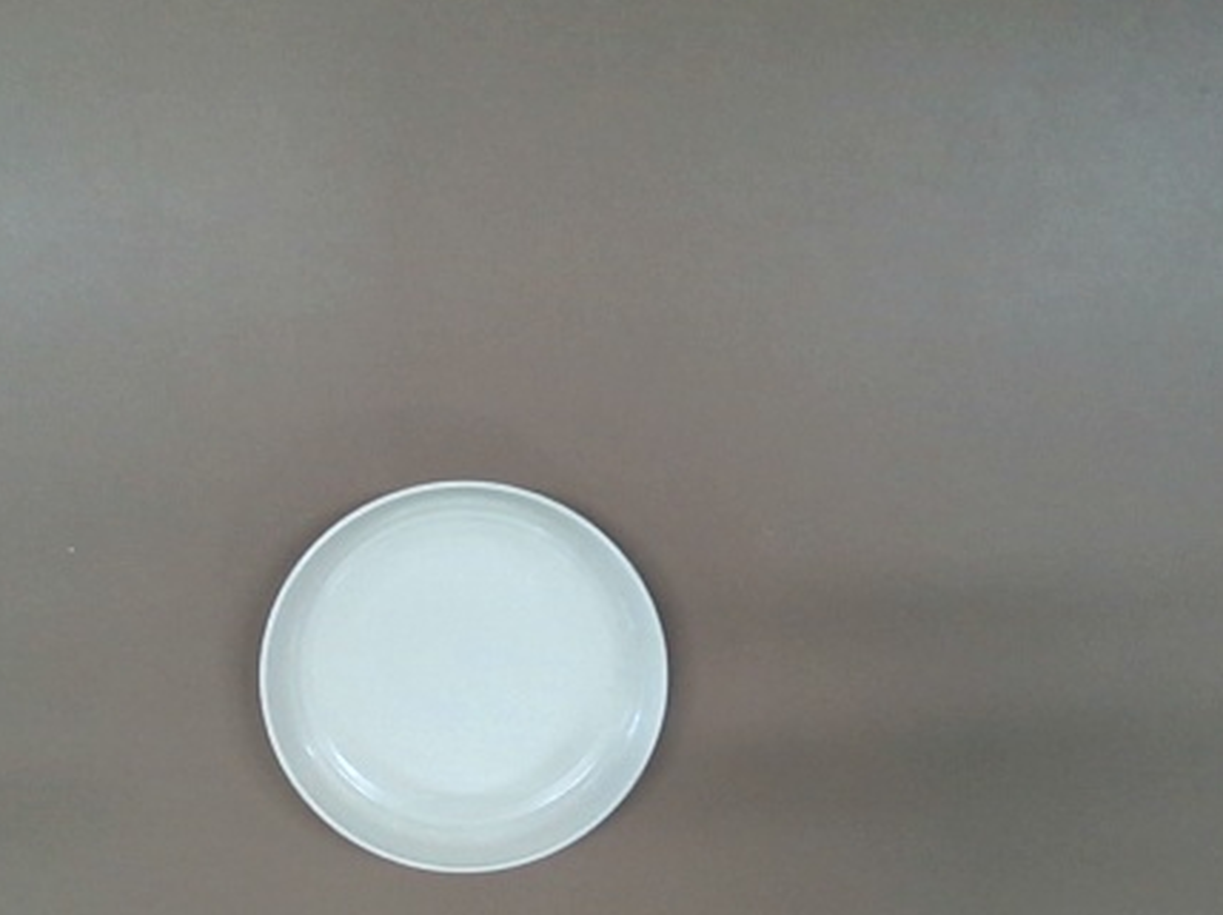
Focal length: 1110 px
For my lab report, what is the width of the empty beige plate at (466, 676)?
20.0 centimeters
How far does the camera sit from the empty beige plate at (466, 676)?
55.9 centimeters
